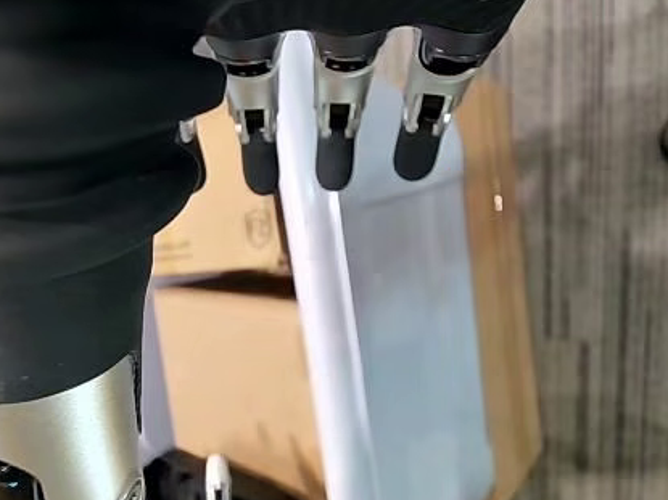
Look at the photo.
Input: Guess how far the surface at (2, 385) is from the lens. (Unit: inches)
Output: Somewhere near 2.9 inches.
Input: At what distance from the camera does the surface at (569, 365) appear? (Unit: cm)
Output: Around 69.1 centimetres.
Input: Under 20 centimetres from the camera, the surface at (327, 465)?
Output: No
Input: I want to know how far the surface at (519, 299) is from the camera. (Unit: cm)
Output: The surface at (519, 299) sits about 68.6 centimetres away.
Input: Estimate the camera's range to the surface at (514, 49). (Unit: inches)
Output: 26.7 inches, roughly.
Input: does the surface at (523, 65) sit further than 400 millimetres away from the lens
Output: Yes
